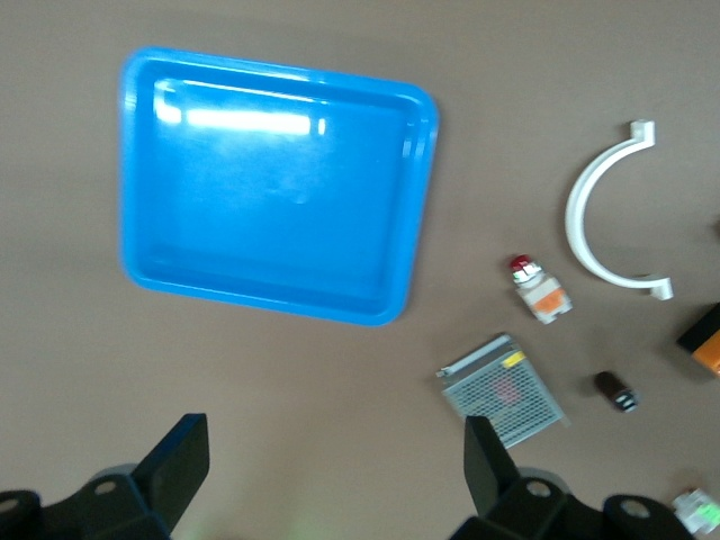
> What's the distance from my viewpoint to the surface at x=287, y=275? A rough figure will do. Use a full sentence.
From where the picture was taken, the surface at x=287, y=275 is about 53 centimetres away.
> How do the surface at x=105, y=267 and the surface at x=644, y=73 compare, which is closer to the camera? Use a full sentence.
Of the surface at x=105, y=267 and the surface at x=644, y=73, nearest the camera position is the surface at x=644, y=73.
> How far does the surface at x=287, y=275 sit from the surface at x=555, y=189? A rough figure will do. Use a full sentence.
The real-world distance between the surface at x=555, y=189 and the surface at x=287, y=275 is approximately 32 centimetres.
